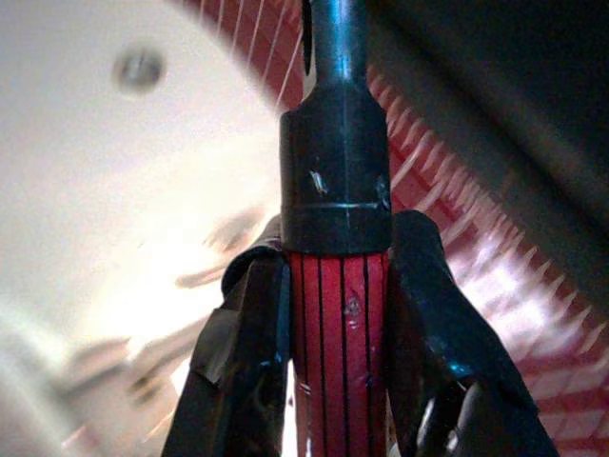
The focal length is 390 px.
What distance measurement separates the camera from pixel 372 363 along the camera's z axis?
0.076 metres

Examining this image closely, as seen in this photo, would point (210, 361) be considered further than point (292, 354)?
No

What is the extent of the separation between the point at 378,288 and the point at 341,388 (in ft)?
0.071

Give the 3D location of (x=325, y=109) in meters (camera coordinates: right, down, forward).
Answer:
(0.003, -0.021, 0.072)

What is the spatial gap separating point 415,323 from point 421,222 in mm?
30

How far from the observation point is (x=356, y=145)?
0.234 feet

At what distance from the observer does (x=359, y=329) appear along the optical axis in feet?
0.245

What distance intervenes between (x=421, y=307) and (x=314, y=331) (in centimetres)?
2.3

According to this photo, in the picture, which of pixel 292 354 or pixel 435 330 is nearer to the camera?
pixel 435 330

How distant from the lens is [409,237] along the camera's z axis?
8.2 cm

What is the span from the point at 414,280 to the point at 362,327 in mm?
14

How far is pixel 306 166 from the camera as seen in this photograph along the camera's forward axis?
0.073 meters

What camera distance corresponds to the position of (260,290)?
0.232 feet

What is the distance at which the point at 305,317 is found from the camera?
78mm

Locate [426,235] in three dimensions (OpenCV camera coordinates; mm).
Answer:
(25, 2, 83)

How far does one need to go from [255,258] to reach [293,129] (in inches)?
1.07

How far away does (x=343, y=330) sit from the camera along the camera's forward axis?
75 millimetres

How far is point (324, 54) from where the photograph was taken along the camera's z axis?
0.236 ft

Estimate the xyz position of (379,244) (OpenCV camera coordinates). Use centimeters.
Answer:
(1.3, 0.3, 7.3)
